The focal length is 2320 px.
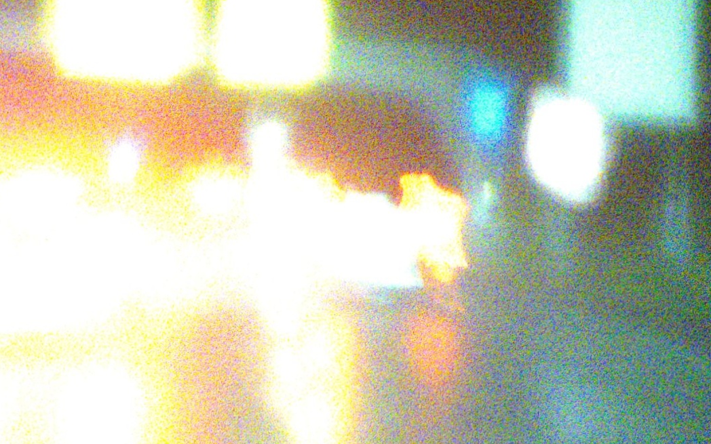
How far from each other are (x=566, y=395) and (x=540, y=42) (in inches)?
223

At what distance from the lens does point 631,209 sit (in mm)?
37454

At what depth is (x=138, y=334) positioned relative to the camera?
772 inches

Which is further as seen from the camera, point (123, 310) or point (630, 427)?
point (630, 427)

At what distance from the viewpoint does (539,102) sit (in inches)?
1476

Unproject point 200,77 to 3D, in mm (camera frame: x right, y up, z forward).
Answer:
(-5249, 4873, 78727)

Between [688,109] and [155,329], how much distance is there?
61.8ft

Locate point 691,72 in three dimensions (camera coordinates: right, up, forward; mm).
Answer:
(5309, 2355, 36750)

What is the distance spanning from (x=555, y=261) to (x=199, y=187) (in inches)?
1675

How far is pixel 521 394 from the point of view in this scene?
3744cm

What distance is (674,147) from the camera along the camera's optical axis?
37.3 m

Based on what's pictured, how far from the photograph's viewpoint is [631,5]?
121ft

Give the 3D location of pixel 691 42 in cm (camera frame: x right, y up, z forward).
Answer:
(531, 283, 3674)

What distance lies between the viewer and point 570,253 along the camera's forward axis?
1477 inches

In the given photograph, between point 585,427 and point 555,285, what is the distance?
232 cm

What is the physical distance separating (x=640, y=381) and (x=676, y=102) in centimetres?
447

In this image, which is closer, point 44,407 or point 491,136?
point 44,407

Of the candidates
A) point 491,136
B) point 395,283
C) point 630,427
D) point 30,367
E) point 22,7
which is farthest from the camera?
point 22,7

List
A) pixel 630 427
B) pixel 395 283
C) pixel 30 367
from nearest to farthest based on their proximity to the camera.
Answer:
pixel 30 367
pixel 395 283
pixel 630 427

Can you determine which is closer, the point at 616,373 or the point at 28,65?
the point at 616,373

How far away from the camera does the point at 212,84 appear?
78621 mm

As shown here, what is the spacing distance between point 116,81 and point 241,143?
470cm

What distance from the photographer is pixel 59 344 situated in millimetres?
19515
